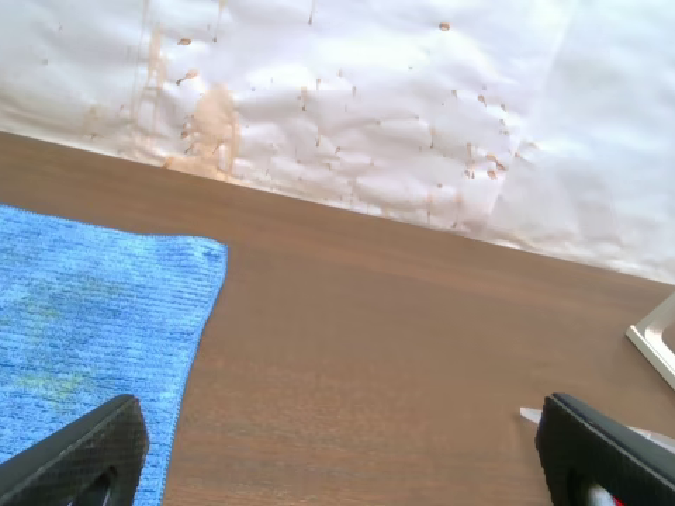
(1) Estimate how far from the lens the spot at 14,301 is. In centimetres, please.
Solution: Looks like 32.1 cm.
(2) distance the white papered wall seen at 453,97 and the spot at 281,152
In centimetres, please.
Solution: About 22.4 cm, straight-line.
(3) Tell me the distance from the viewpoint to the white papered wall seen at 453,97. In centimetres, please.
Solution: Around 56.4 cm.
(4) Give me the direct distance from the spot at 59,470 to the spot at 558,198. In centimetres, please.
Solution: Close to 67.1 cm.
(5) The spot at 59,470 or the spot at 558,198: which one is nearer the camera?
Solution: It's the spot at 59,470.
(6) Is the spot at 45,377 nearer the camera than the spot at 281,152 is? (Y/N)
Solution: Y.
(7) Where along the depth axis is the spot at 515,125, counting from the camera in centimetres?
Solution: 58.3 cm or so.
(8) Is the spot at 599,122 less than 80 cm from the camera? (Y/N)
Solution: Y.
